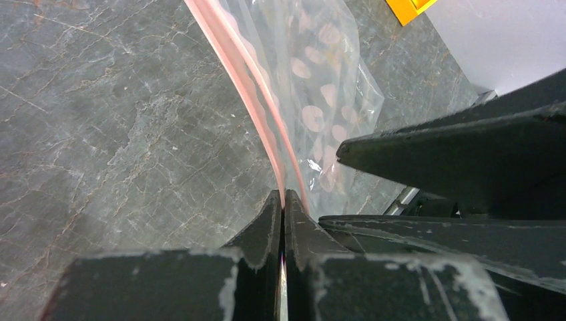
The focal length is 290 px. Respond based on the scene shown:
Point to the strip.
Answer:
(247, 87)

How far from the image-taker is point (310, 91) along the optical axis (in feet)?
1.196

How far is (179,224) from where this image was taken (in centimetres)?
28.4

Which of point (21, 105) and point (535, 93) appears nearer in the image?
point (535, 93)

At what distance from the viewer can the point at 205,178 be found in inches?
11.86

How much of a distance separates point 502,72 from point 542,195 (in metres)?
0.489

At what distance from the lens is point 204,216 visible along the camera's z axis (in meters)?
0.295

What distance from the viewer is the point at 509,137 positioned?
3.97 inches

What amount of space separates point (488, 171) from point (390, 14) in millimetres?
417

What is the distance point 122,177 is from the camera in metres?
0.271

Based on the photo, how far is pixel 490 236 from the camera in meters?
0.080

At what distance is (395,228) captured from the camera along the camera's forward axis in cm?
9.7

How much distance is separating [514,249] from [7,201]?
0.331 meters

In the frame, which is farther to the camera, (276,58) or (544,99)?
(276,58)

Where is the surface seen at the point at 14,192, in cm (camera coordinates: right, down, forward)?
(-22.7, 2.6, 23.8)

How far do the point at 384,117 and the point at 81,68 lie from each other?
365 mm

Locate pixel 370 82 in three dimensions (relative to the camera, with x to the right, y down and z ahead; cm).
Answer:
(11.9, -11.3, 41.1)

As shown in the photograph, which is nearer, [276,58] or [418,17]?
[276,58]
